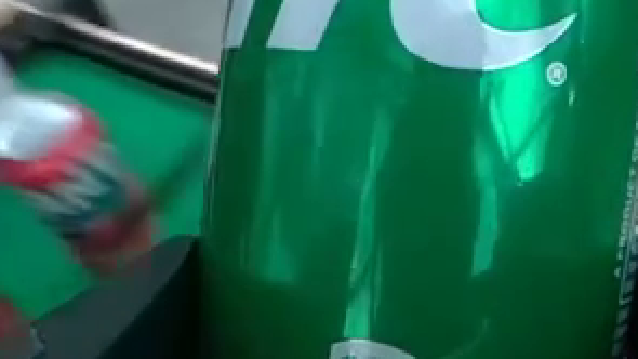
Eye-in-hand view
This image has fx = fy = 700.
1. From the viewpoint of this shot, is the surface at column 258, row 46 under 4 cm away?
No
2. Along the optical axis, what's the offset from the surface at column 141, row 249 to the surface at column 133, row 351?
-40.5 cm
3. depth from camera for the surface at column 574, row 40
7.5 cm
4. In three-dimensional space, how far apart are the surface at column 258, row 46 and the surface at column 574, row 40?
3.6 cm
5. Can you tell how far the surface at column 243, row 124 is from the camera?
8.4 cm
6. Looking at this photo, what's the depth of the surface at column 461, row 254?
7.6 cm
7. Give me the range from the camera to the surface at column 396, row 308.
7.6 cm
